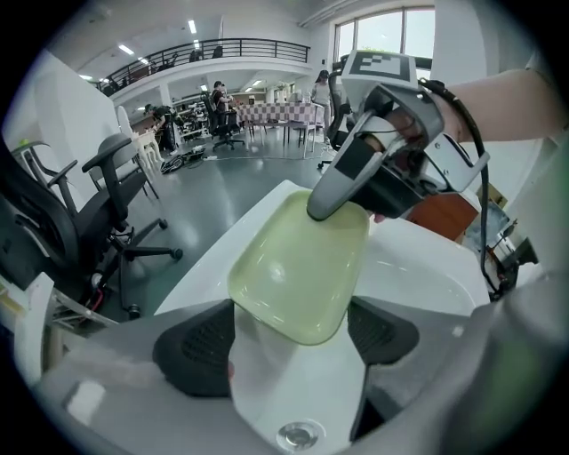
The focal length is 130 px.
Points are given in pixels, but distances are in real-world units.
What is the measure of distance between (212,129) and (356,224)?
2834 mm

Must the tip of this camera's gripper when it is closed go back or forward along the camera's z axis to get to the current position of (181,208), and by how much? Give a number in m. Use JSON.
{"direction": "forward", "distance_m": 0.833}

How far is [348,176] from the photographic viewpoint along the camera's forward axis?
88 millimetres

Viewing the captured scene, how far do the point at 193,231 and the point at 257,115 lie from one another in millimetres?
1773

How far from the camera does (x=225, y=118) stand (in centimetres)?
180.1

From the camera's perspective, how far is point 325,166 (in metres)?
1.524

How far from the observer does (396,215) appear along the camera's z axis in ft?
0.386

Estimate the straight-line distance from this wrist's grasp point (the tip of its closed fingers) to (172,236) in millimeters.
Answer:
989

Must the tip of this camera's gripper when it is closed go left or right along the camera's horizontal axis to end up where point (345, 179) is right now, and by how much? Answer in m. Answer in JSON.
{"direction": "right", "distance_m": 0.034}

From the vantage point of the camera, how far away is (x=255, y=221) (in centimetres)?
17.5

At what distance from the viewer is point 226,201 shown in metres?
1.009

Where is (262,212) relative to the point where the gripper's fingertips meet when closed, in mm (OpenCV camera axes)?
(-44, -80, 76)

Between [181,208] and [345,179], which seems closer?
[345,179]

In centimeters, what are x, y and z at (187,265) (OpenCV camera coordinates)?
(-53.4, 17.7, 59.9)

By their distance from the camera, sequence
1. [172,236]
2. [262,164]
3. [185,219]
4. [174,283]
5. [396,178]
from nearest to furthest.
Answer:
[396,178]
[174,283]
[172,236]
[185,219]
[262,164]

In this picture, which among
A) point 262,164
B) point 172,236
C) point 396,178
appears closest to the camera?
point 396,178

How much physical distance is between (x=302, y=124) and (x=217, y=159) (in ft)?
4.372

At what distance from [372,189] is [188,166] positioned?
242.7 centimetres

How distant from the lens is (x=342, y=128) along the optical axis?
3.062ft

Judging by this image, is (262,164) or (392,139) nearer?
(392,139)

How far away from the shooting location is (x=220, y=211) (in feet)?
3.000

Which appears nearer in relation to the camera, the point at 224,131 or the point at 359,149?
the point at 359,149

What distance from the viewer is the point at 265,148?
6.635 feet

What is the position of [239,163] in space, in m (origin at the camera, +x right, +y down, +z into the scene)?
(-0.646, -0.920, 1.610)

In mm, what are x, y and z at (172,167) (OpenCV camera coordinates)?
(-1814, -1017, 1599)

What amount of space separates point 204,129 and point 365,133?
247.65 inches

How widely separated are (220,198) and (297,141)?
220.1 cm
